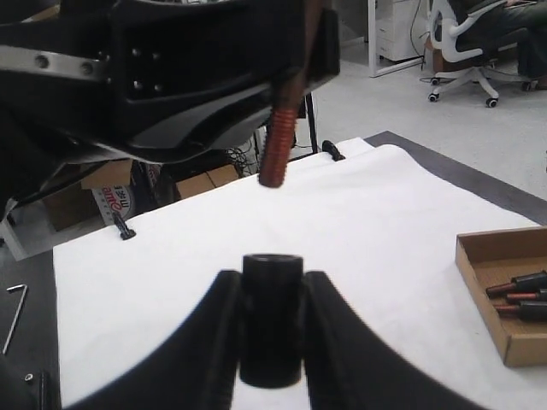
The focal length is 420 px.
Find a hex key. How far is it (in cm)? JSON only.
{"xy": [16, 316], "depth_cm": 55.0}
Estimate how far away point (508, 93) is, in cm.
303.2
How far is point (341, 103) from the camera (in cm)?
335.8
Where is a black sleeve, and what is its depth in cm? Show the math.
Position in the image: (271, 321)
Edges: (271, 388), (272, 255)
Apparent span = sqrt((272 - 271)^2 + (388 - 255)^2) = 133 px
Real span ≈ 3.3 cm
Distance = focal length * real span / apparent span = 420 * 3.3 / 133 = 10.4 cm
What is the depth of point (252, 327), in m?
0.107
